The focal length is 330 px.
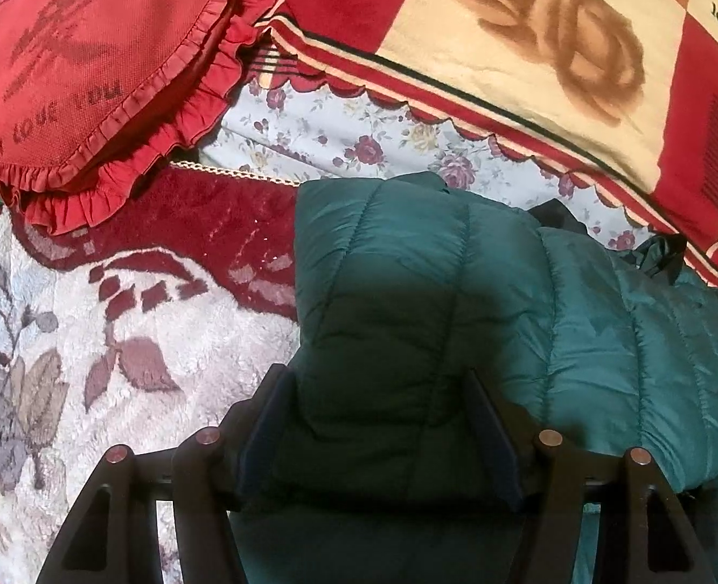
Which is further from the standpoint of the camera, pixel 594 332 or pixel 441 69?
pixel 441 69

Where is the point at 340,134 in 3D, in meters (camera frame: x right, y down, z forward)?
(-0.016, -0.130, 0.253)

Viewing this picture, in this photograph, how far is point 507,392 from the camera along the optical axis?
10.3 centimetres

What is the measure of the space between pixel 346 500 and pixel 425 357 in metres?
0.06

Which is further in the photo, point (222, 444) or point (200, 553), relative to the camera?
point (222, 444)

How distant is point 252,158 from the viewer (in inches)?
10.89

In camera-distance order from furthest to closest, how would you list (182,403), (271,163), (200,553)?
(271,163) > (182,403) > (200,553)

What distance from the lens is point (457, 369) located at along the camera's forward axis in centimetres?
10.9

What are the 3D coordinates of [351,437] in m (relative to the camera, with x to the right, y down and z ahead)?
(-0.003, 0.047, 0.101)

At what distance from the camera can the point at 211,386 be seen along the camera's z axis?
151 millimetres

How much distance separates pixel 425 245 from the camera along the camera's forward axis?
0.461 feet

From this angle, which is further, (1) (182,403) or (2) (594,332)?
(1) (182,403)

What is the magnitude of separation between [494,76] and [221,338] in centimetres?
27.2

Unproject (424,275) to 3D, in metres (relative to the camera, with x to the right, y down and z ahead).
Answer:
(0.026, -0.007, 0.130)

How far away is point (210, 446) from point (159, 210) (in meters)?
0.25

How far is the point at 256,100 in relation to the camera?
0.818 feet

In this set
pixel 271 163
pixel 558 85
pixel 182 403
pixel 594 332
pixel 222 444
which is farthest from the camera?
pixel 271 163

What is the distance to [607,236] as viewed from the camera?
0.24 meters

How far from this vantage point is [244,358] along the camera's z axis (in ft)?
0.53

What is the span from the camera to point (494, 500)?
0.09 metres

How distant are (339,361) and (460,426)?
0.05 m

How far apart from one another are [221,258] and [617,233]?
13.54 inches

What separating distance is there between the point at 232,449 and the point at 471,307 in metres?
0.10
